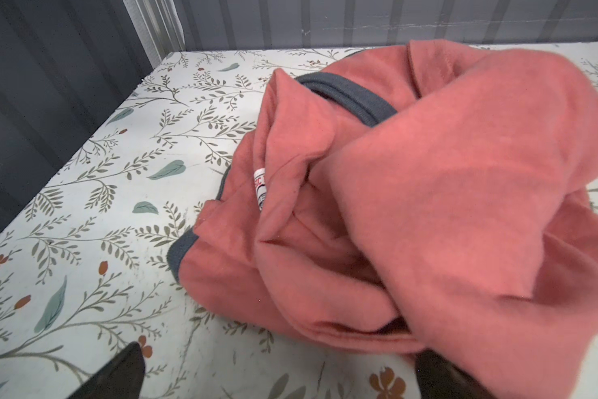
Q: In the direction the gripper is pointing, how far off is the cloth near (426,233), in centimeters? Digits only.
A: 1.4
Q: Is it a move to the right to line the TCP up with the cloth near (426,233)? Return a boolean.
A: true
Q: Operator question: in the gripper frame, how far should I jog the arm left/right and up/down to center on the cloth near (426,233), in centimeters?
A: 5.0 to the right, then 3.8 up
